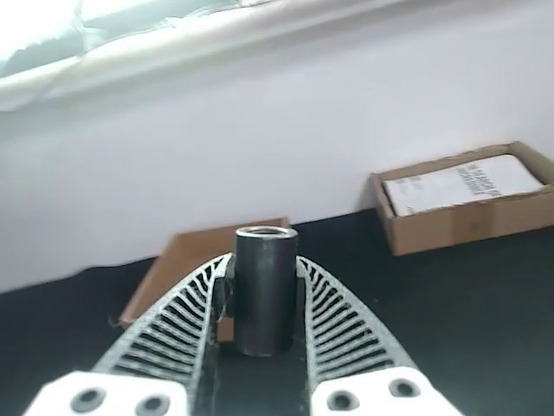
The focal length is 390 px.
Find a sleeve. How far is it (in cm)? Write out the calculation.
Pixel: (266, 290)
Edge pixels: (227, 291), (297, 291)
Span in the image = 297 - 227 = 70 px
Actual span ~ 2.2 cm
Distance = focal length * actual span / span in the image = 390 * 2.2 / 70 = 12.3 cm
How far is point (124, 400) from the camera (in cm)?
7.3
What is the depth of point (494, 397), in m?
0.280
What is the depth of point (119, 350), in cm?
8.8
